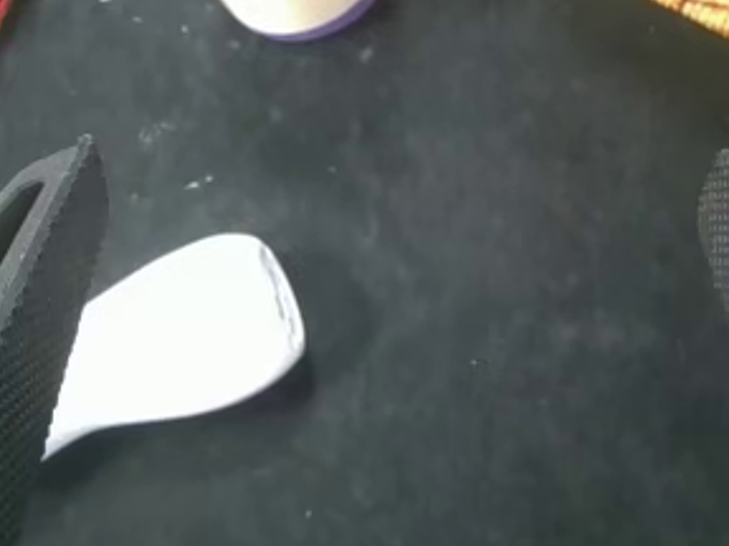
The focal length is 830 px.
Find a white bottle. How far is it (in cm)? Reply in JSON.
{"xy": [180, 347], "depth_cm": 23.7}
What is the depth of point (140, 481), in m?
0.251
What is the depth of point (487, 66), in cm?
26.8
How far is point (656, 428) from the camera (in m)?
0.213
